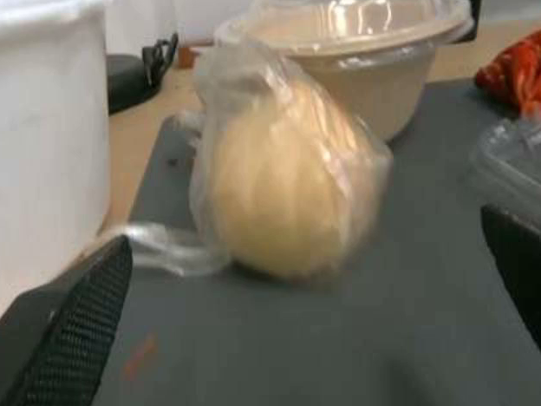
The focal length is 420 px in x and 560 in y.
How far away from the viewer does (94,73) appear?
0.191 metres

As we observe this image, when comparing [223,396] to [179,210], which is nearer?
[223,396]

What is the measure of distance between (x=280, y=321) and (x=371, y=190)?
0.057 m

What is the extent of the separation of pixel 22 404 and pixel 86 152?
0.454 feet

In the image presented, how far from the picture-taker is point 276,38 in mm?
223

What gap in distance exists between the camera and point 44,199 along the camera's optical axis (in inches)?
6.84

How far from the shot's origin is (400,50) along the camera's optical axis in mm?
212

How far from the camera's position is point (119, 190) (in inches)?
10.60

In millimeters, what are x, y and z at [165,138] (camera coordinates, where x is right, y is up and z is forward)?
(-84, 39, 335)

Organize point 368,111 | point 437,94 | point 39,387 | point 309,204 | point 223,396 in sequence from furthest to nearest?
1. point 437,94
2. point 368,111
3. point 309,204
4. point 223,396
5. point 39,387

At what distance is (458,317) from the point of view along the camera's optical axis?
0.155 meters

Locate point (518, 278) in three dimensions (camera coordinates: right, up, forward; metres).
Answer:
(0.061, -0.014, 0.103)

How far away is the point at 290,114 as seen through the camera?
169 millimetres

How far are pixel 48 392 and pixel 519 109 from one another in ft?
1.082

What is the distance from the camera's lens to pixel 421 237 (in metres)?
0.197

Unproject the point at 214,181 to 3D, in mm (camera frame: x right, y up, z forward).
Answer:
(-24, 7, 178)

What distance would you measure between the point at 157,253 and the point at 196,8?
0.398 metres

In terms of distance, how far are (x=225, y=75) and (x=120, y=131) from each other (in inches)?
8.32

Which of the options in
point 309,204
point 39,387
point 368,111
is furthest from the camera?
point 368,111

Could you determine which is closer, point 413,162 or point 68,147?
point 68,147

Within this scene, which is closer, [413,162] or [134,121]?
[413,162]

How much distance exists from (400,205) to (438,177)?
37 millimetres

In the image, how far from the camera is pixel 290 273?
17.7 centimetres
